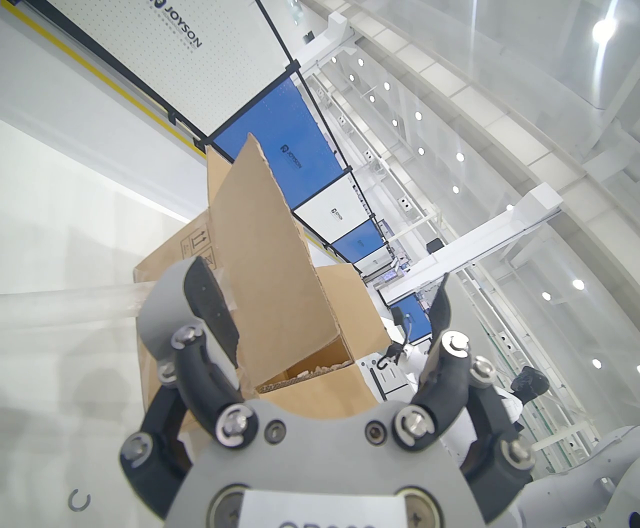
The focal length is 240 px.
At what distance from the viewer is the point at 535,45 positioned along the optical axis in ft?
11.031

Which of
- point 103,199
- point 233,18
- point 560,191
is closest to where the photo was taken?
point 103,199

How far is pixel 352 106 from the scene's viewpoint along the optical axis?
7.093 meters

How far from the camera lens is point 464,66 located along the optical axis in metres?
4.709

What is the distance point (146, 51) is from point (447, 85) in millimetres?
5786

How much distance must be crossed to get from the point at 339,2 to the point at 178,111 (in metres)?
7.241

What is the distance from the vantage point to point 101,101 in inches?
52.92

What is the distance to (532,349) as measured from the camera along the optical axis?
561.3 cm

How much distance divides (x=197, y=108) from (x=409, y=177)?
6.279m

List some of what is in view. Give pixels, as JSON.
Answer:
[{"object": "pale grey metal palm plate", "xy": [321, 450]}]

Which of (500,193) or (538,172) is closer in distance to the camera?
(538,172)

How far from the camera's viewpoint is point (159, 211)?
0.452 metres

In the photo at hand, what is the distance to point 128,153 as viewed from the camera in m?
1.375

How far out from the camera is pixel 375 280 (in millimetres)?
6037

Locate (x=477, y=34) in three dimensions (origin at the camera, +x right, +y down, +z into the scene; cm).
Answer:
(284.8, -430.9, 406.4)

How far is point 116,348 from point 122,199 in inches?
10.17

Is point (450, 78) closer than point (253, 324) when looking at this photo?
No

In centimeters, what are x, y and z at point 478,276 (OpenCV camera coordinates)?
(427.1, 33.8, 657.1)
